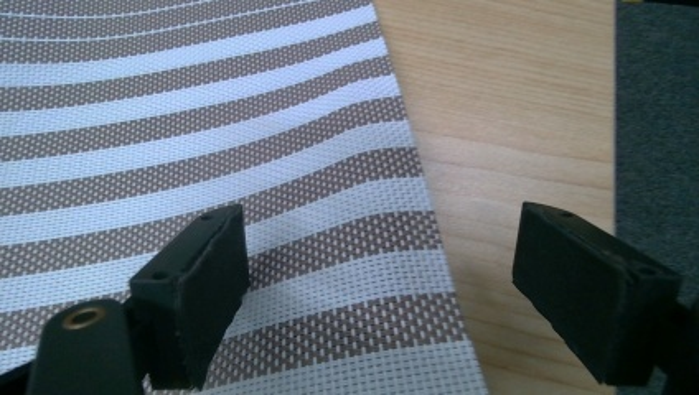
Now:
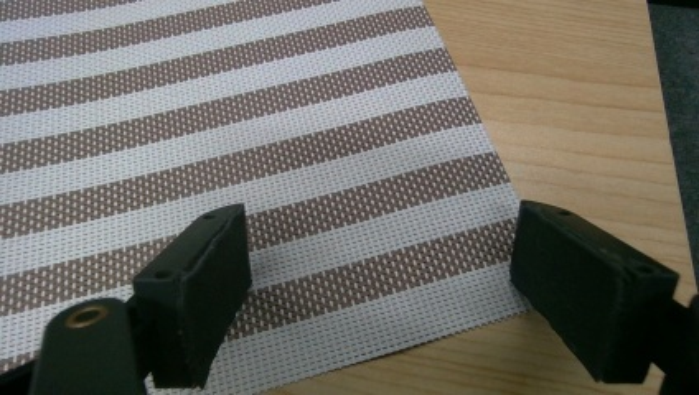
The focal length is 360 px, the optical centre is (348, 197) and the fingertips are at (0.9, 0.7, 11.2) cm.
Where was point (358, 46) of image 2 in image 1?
[325, 58]
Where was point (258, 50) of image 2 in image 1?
[246, 63]
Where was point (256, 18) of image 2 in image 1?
[240, 38]
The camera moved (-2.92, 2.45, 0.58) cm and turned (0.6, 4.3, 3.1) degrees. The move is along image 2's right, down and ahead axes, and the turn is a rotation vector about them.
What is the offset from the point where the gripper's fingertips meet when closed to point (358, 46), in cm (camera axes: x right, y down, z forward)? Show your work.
In image 1: (325, 58)
Lens distortion: small
Corrected for the turn = (325, 58) rotated by (-0.6, -4.3, -3.1) degrees = (290, 63)
Disparity in x = 290 - 358 = -68 px
Pixels from centre = 290 - 348 = -58 px
Depth = (focal length * move right - pixels from centre * move ahead) / disparity = (360 * (-2.92) - (-58) * 0.58) / (-68) = (-1051.2 - (-33.64)) / (-68) = -1017.56 / (-68) = 15.0 cm
Right of the camera = (x - centre x) * depth / focal length = (358 - 348) * 15.0 / 360 = 0.4 cm
Down from the camera = (y - centre y) * depth / focal length = (46 - 197) * 15.0 / 360 = -6.3 cm
Offset = (right, down, depth) - fingertips = (0.4, -6.3, 15.0) - (0.9, 0.7, 11.2) = (-0.5, -7.0, 3.8) cm
Between the fingers? no
